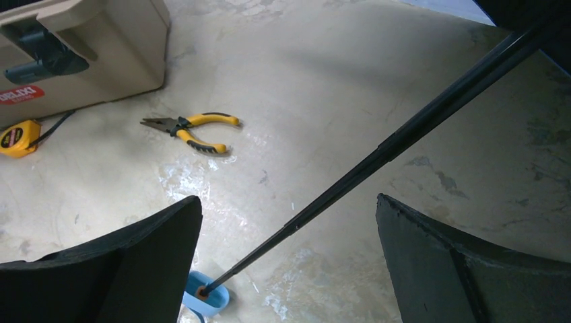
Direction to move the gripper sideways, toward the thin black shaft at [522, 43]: right.
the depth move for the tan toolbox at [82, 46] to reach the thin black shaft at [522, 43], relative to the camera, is closer
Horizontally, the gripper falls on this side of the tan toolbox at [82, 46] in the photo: right
